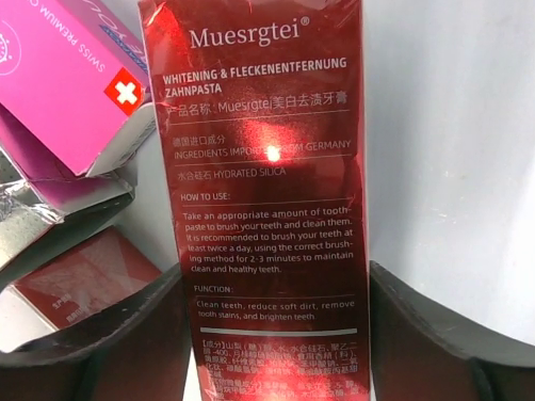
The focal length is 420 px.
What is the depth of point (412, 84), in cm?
13.8
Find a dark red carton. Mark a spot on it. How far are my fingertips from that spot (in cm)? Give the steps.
Where the fingertips would meet: at (278, 269), depth: about 14.9 cm
Dark red carton: at (257, 65), depth: about 10.4 cm
Forward = object depth - fingertip depth = 10.4 - 14.9 = -4.5 cm
Right of the fingertips: about -0.5 cm
Down from the fingertips: about -5.6 cm
Straight-line distance = sqrt(forward^2 + right^2 + down^2) = sqrt((-4.5)^2 + (-0.5)^2 + (-5.6)^2) = 7.2 cm
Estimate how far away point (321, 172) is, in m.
0.109
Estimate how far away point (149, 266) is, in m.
0.166
